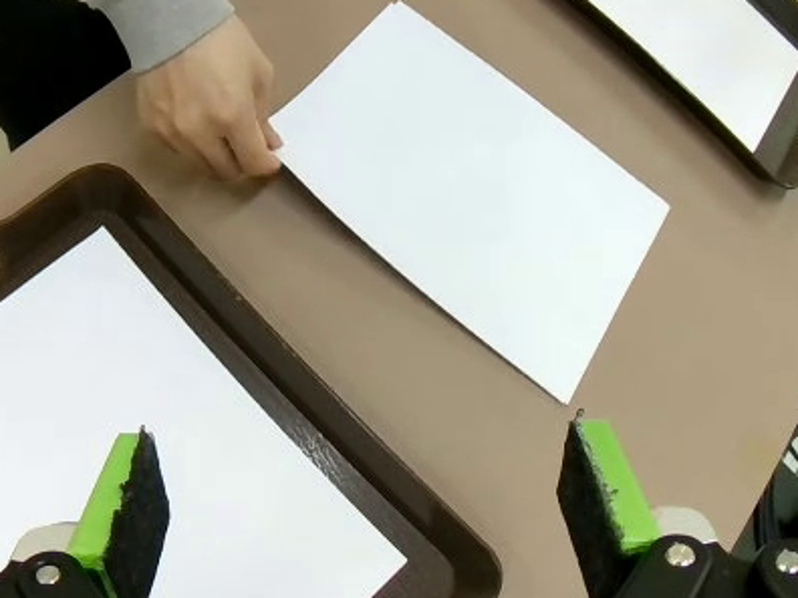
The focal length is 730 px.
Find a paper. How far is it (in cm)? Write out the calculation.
Pixel: (494, 208)
Edges: (322, 73), (618, 307)
Span in the image = sqrt((618 - 322)**2 + (307 - 73)**2) = 377 px
True span ~ 29.7 cm
Depth = focal length * true span / span in the image = 730 * 29.7 / 377 = 57.5 cm
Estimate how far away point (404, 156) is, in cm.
55.4
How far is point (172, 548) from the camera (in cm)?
40.4
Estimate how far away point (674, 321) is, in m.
0.543
